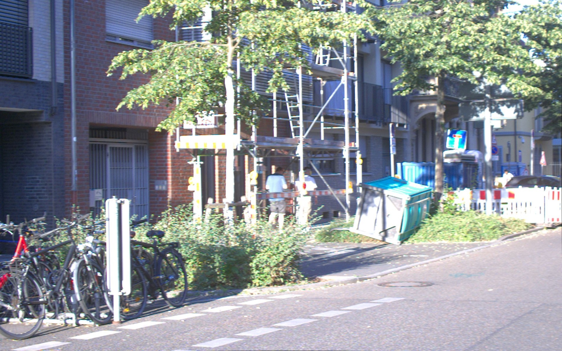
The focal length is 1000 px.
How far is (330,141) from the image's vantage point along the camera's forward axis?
105 ft

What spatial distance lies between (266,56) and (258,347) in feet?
22.6

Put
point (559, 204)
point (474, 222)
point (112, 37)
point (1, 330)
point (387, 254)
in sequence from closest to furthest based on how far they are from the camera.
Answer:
point (1, 330) → point (387, 254) → point (112, 37) → point (474, 222) → point (559, 204)

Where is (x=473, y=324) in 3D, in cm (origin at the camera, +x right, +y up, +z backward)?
(194, -151, -998)

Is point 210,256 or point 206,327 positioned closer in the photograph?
point 206,327

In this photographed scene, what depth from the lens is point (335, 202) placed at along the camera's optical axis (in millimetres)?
31966

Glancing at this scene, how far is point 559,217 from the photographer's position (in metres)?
27.6

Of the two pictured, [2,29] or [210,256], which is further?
[2,29]

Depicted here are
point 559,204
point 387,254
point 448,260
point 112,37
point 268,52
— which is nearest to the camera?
point 268,52

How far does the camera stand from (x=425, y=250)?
2066cm

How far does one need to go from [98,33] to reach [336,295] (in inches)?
394

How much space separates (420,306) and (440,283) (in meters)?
2.81

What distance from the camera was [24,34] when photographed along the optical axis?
62.0ft

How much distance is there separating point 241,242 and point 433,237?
31.9 ft

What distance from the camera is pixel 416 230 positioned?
73.7 feet

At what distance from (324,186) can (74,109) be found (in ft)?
27.8

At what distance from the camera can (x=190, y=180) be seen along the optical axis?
24063 mm

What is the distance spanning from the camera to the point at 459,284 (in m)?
14.2

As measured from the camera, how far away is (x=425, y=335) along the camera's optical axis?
9316 mm

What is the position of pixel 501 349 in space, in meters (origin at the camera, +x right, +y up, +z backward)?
(1.88, -1.50, -8.49)

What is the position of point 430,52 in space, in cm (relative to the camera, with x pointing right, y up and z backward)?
(342, 270, -2275)

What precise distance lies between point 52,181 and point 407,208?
7.66m

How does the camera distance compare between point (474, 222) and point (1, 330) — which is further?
point (474, 222)
